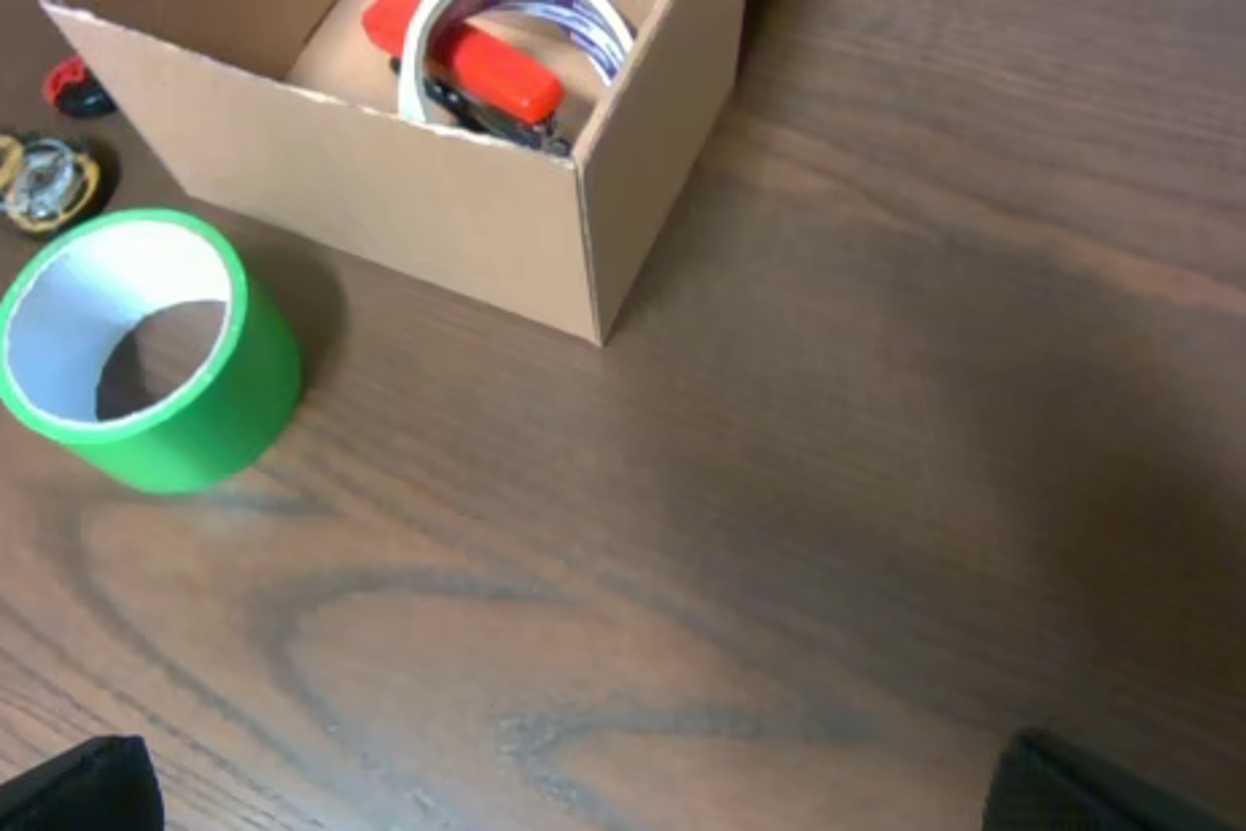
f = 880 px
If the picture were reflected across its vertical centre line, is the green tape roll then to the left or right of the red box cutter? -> right
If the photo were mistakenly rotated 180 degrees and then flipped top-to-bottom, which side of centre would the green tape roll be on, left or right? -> right
